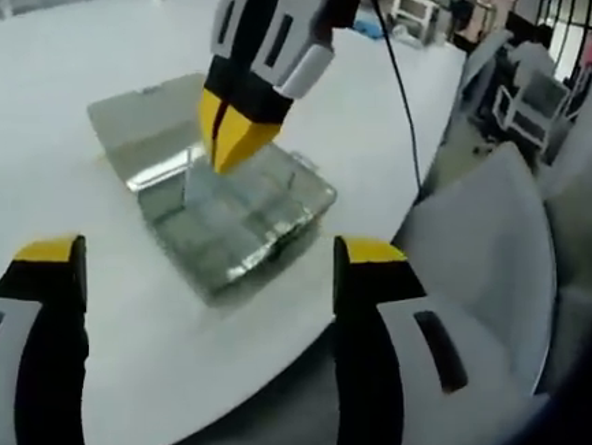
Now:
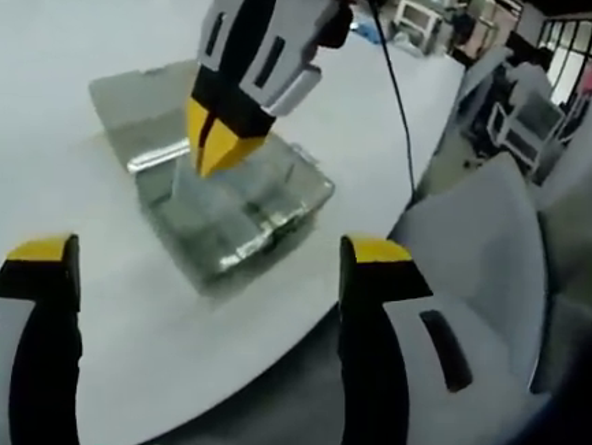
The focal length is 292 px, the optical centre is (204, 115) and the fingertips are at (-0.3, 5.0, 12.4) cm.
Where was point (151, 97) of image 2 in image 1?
[149, 116]
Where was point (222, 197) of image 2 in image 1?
[223, 211]
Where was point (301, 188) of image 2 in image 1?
[304, 194]
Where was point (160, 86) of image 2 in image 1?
[158, 104]
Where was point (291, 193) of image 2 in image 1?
[294, 201]
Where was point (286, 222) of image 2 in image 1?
[289, 230]
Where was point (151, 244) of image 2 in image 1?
[155, 259]
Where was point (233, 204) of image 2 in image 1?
[235, 216]
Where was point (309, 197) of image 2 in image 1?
[312, 203]
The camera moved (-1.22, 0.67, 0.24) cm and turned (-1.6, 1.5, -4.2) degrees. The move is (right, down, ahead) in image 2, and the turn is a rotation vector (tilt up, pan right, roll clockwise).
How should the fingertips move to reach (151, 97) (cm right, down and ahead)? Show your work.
Match in image 1: (149, 116)
Lens distortion: too large to triangulate
Depth by eye ≈ 32.5 cm
Right of the camera = (x - centre x) * depth / focal length = (151 - 204) * 32.5 / 292 = -5.9 cm
Down from the camera = (y - centre y) * depth / focal length = (97 - 115) * 32.5 / 292 = -2.0 cm
From the fingertips = (right, down, depth) - fingertips = (-5.9, -2.0, 32.5) - (-0.3, 5.0, 12.4) = (-5.6, -7.0, 20.1) cm
If I closed now, would that point be between the fingertips? no
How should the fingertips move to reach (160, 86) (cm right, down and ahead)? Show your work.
Match in image 1: (158, 104)
Lens distortion: small
With the camera's turn undone = (158, 104) rotated by (1.6, -1.5, 4.2) degrees = (151, 92)
Parallax in x = 151 - 160 = -9 px, too small to triangulate
Depth by eye ≈ 33.8 cm
Right of the camera = (x - centre x) * depth / focal length = (160 - 204) * 33.8 / 292 = -5.1 cm
Down from the camera = (y - centre y) * depth / focal length = (86 - 115) * 33.8 / 292 = -3.4 cm
From the fingertips = (right, down, depth) - fingertips = (-5.1, -3.4, 33.8) - (-0.3, 5.0, 12.4) = (-4.8, -8.4, 21.4) cm
If I closed now, would that point be between the fingertips? no
